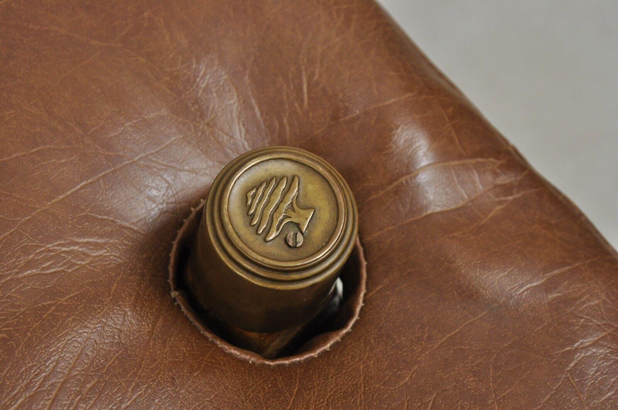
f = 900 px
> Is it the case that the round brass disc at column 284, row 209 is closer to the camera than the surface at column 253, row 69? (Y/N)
Y
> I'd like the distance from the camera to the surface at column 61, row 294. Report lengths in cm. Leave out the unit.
23.9
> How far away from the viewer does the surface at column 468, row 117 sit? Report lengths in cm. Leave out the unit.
28.7
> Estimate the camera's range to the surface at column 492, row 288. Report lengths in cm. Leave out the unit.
26.2
